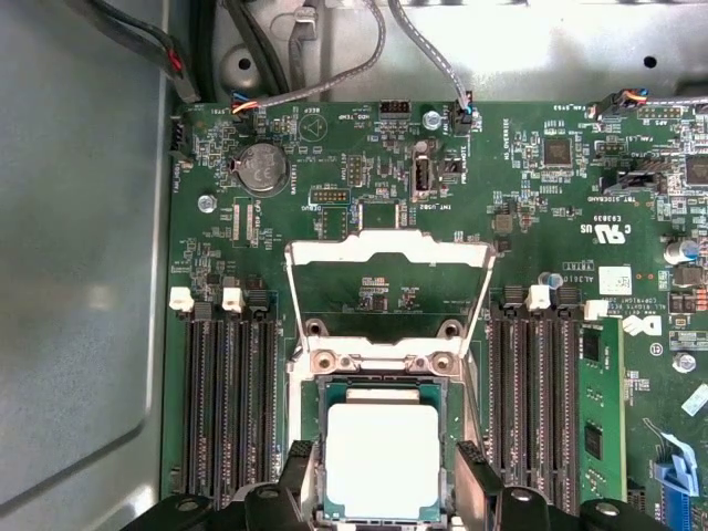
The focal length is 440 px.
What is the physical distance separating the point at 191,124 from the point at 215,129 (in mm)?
11

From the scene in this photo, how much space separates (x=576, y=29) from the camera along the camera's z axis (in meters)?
0.20

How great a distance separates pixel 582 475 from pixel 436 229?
110mm

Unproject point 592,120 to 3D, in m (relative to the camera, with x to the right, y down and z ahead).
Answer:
(0.100, -0.063, 0.181)

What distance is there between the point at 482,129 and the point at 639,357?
11.3cm

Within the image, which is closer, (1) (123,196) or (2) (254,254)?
(1) (123,196)

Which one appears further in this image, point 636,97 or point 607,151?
point 607,151

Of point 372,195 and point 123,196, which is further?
point 372,195

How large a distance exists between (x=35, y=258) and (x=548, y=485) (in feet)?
0.62

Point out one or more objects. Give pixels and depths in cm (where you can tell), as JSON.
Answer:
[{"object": "motherboard", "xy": [331, 166], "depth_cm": 18.4}, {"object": "cover", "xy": [387, 251]}, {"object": "cpu", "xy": [381, 459], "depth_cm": 16.8}]

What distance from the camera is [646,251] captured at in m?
0.18

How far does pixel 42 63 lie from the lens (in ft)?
0.38

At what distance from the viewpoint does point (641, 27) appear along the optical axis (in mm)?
197

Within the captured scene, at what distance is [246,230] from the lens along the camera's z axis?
0.18m

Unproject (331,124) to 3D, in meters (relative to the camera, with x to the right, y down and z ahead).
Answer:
(-0.010, -0.062, 0.186)

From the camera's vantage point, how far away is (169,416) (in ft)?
0.59

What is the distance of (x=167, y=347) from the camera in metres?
0.18

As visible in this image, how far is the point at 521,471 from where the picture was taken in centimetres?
17.0
